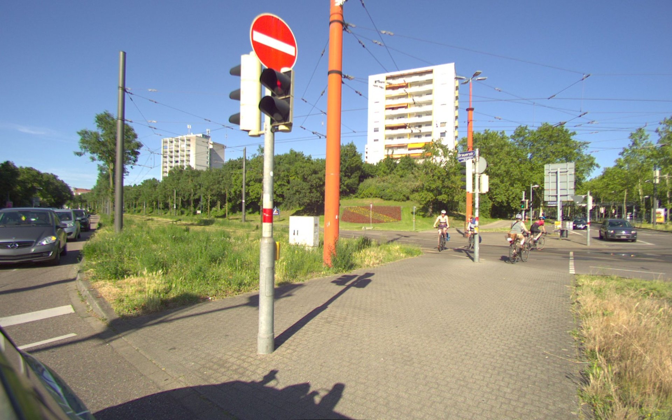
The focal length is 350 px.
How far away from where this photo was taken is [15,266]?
9.19 meters

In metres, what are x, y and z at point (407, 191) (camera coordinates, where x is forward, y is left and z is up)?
(57.79, -12.69, 2.71)

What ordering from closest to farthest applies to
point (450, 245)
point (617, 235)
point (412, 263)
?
point (412, 263), point (450, 245), point (617, 235)

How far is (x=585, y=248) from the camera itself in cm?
1904

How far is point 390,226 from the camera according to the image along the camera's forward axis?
45.8 meters

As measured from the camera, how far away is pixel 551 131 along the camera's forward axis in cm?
6672

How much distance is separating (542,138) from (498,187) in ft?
42.4

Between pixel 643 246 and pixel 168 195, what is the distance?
247 feet

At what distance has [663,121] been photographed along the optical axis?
36.1 metres

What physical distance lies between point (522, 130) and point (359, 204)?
4017 centimetres

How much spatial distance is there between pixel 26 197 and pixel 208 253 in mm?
89881

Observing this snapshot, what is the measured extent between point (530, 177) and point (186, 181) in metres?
62.8

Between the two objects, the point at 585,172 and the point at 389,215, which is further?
the point at 585,172

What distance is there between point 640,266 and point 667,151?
113 feet

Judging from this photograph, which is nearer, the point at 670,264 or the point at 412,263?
the point at 412,263

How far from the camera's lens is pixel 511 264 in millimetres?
11135

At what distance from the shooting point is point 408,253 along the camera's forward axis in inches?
537

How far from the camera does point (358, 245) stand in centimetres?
1180

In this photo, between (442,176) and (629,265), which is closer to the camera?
(629,265)

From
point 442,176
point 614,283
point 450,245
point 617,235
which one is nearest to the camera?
point 614,283

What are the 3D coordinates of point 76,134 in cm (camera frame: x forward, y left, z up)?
(2522, 1840, 522)

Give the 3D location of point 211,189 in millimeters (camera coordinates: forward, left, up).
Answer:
(49291, 16896, 2658)

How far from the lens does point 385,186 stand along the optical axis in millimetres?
59199
